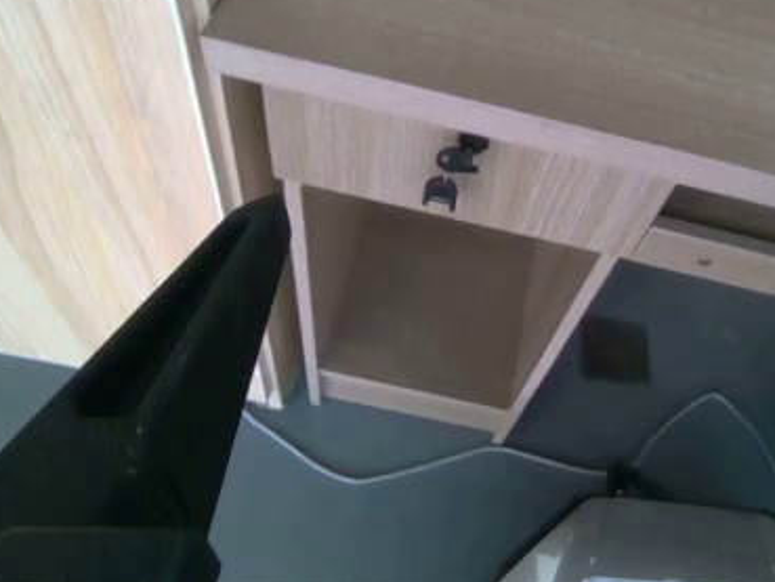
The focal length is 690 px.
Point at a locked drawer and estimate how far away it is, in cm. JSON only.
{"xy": [355, 152], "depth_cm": 45.2}
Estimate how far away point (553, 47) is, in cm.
42.9
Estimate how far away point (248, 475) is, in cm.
79.5
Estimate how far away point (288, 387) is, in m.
0.812
